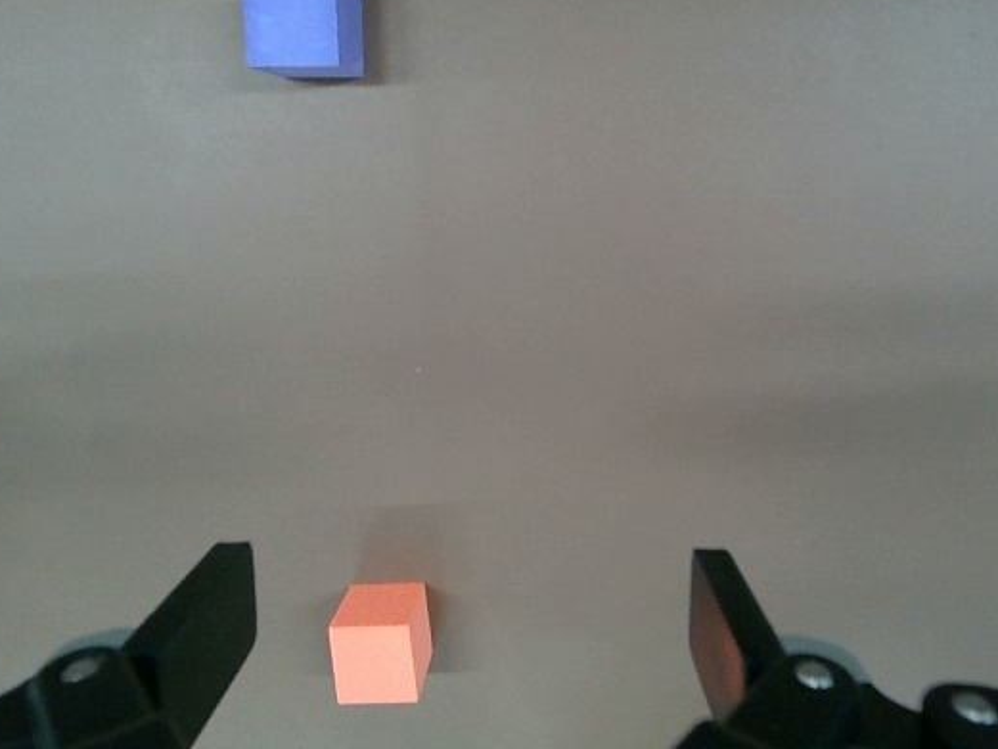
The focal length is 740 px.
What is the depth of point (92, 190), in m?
0.547
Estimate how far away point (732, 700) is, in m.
0.118
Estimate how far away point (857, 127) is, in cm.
51.6
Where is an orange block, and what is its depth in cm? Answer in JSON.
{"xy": [380, 638], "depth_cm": 53.5}
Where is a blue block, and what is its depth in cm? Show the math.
Position in the image: (299, 10)
Endpoints: (246, 22), (361, 22)
Size in the image = 361 - 246 = 115 px
Real size ~ 7.4 cm
Distance = focal length * real size / size in the image = 740 * 7.4 / 115 = 47.6 cm
